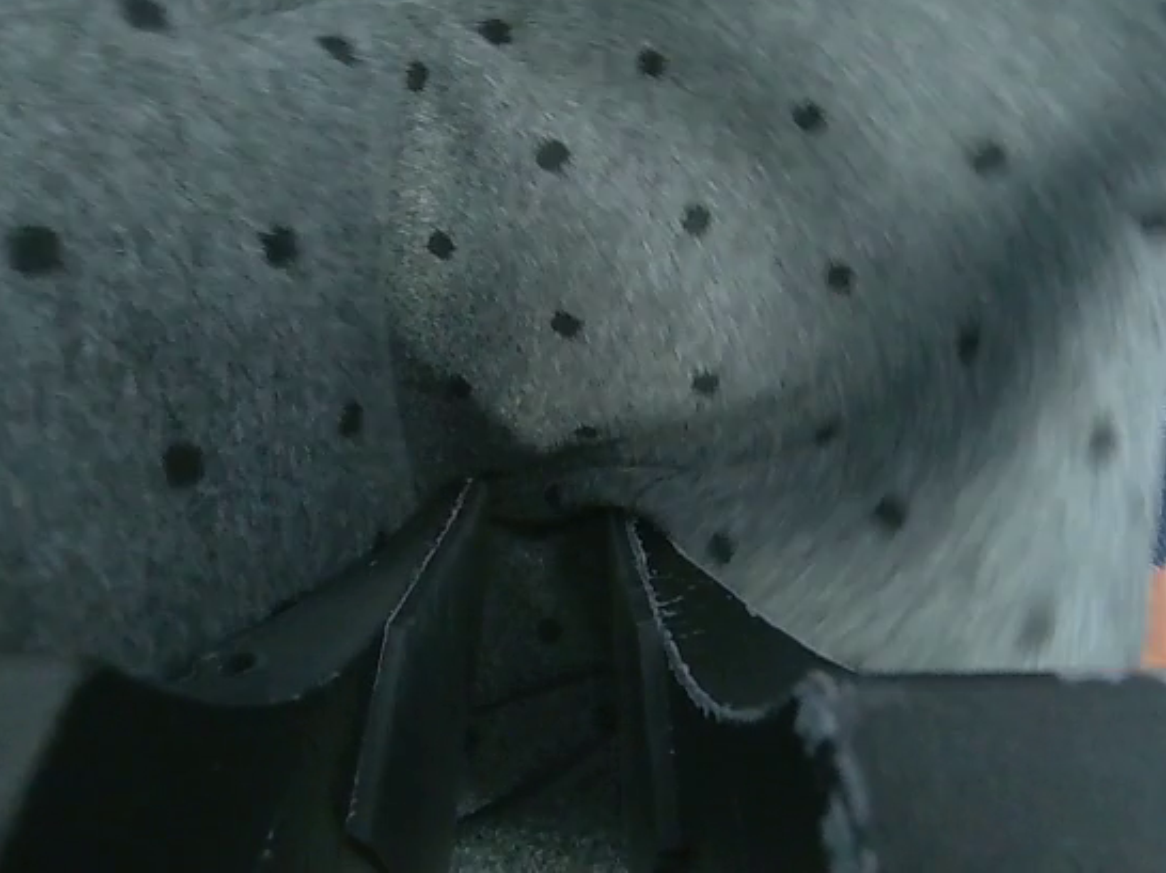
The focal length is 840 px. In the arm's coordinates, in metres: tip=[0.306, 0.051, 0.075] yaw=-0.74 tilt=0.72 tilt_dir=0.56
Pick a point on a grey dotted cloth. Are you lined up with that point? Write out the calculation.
Grey dotted cloth: pixel (641, 169)
Where the gripper would land if it went straight down: (544, 505)
Error right in the picture: about 0.014 m
Error up in the picture: about 0.057 m
Picture right, in the arm's axes = (cos(yaw), sin(yaw)) = (cos(-0.74), sin(-0.74)) = (0.738, -0.674)
Picture up, in the arm's axes = (-sin(yaw), cos(yaw)) = (0.674, 0.738)
Move = error right * picture right + error up * picture up = 0.014 * (0.738, -0.674) + 0.057 * (0.674, 0.738) = (0.049, 0.033) m
Goal = tip + move = (0.306, 0.051) + (0.049, 0.033) = (0.355, 0.084) m
Distance to move = sqrt(0.049^2 + 0.033^2) = 0.059 m
Lined up (within 0.02 m)? 0.059 >= 0.02, so no
